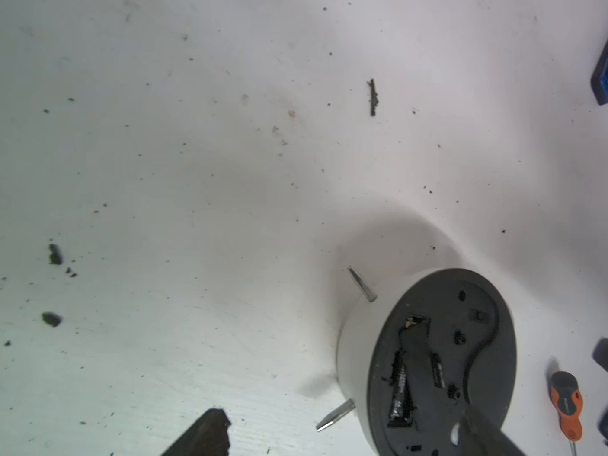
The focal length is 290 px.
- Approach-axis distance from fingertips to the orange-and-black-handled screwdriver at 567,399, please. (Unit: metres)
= 0.141
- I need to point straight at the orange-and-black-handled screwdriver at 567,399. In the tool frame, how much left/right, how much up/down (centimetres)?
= 22.9 to the right; 16.9 down
